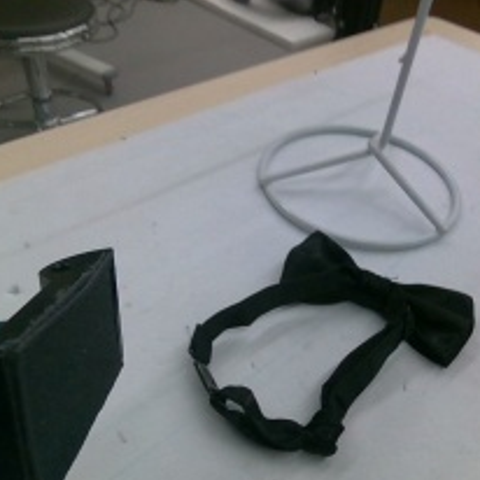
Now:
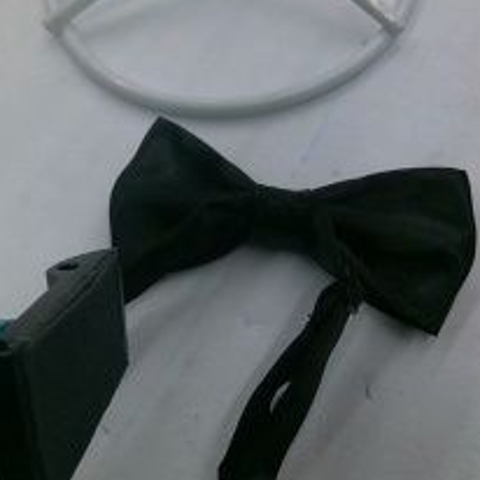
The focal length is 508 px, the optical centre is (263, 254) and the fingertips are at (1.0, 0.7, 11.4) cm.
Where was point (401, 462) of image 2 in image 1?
[419, 424]
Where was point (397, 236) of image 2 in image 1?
[433, 309]
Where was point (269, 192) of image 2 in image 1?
[370, 273]
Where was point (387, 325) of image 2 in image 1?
[419, 359]
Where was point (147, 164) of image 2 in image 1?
[308, 247]
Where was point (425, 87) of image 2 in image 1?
[454, 261]
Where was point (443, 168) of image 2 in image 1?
[461, 293]
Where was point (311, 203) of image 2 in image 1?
[392, 284]
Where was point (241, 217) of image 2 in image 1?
[352, 281]
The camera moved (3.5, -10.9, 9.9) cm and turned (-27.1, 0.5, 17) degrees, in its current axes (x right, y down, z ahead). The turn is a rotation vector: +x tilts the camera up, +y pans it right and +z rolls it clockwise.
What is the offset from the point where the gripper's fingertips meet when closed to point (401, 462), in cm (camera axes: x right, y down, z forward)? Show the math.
In image 1: (419, 424)
Lens distortion: small
Without the rotation = (419, 424) rotated by (27.1, -0.5, -17) degrees = (417, 129)
Disparity in y = 129 - 462 = -333 px
Pixels from centre = 129 - 254 = -125 px
Depth = (focal length * move down - pixels from centre * move ahead) / disparity = (508 * (-10.9) - (-125) * 9.9) / (-333) = (-5537.2 - (-1237.5)) / (-333) = -4299.7 / (-333) = 12.9 cm
Right of the camera = (x - centre x) * depth / focal length = (401 - 263) * 12.9 / 508 = 3.5 cm
Down from the camera = (y - centre y) * depth / focal length = (462 - 254) * 12.9 / 508 = 5.3 cm
Offset = (right, down, depth) - fingertips = (3.5, 5.3, 12.9) - (1.0, 0.7, 11.4) = (2.5, 4.6, 1.5) cm
Would the fingertips close on that exact spot? no
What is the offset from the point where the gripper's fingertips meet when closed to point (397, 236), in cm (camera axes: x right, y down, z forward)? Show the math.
In image 1: (433, 309)
Lens distortion: small
Without the rotation = (433, 309) rotated by (27.1, -0.5, -17) degrees = (414, 5)
Disparity in y = 5 - 236 = -231 px
Pixels from centre = 5 - 254 = -249 px
Depth = (focal length * move down - pixels from centre * move ahead) / disparity = (508 * (-10.9) - (-249) * 9.9) / (-231) = (-5537.2 - (-2465.1)) / (-231) = -3072.1 / (-231) = 13.3 cm
Right of the camera = (x - centre x) * depth / focal length = (397 - 263) * 13.3 / 508 = 3.5 cm
Down from the camera = (y - centre y) * depth / focal length = (236 - 254) * 13.3 / 508 = -0.5 cm
Offset = (right, down, depth) - fingertips = (3.5, -0.5, 13.3) - (1.0, 0.7, 11.4) = (2.5, -1.2, 1.9) cm
Would the fingertips close on that exact spot? no
